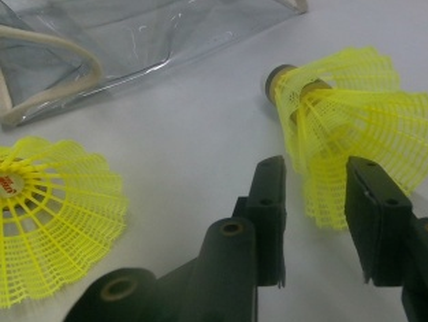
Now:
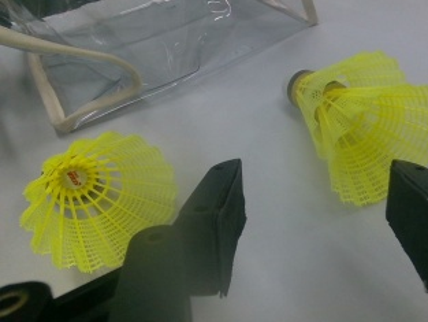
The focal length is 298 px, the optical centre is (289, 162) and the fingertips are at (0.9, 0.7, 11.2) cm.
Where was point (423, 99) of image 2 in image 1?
[419, 108]
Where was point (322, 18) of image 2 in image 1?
[312, 5]
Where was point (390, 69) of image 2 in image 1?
[382, 68]
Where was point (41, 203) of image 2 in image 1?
out of view
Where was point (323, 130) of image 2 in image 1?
[299, 139]
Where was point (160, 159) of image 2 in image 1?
[105, 168]
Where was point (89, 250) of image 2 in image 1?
[13, 276]
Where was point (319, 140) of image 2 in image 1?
[294, 150]
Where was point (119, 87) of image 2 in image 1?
[79, 74]
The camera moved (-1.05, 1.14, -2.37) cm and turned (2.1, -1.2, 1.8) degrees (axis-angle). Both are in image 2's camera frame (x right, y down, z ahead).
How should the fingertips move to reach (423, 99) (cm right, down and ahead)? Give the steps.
Match in image 1: (419, 108)
Lens distortion: small
With the camera's turn undone = (419, 108) rotated by (-2.1, 1.2, -1.8) degrees = (424, 115)
Disparity in y = 115 − 99 = 16 px
Pixels from centre = 115 − 162 = -47 px
Depth = (focal length × move down − pixels from centre × move ahead) ÷ disparity = (298 × 1.14 − (-47) × (-2.37)) ÷ 16 = (339.72 − 111.39) ÷ 16 = 228.33 ÷ 16 = 14.3 cm
Right of the camera = (x − centre x) × depth ÷ focal length = (423 − 289) × 14.3 ÷ 298 = 6.4 cm
Down from the camera = (y − centre y) × depth ÷ focal length = (99 − 162) × 14.3 ÷ 298 = -3.0 cm
From the fingertips = (right, down, depth) − fingertips = (6.4, -3.0, 14.3) − (0.9, 0.7, 11.2) = (5.5, -3.7, 3.1) cm
Between the fingers? no
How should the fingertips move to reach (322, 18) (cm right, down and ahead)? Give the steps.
Match in image 1: (312, 5)
Lens distortion: small
With the camera's turn undone = (312, 5) rotated by (-2.1, 1.2, -1.8) degrees = (313, 18)
Disparity in x = 313 − 322 = -9 px, too small to triangulate
Depth ≈ 30.5 cm
Right of the camera = (x − centre x) × depth ÷ focal length = (322 − 289) × 30.5 ÷ 298 = 3.4 cm
Down from the camera = (y − centre y) × depth ÷ focal length = (18 − 162) × 30.5 ÷ 298 = -14.7 cm
From the fingertips = (right, down, depth) − fingertips = (3.4, -14.7, 30.5) − (0.9, 0.7, 11.2) = (2.5, -15.4, 19.3) cm
Between the fingers? no
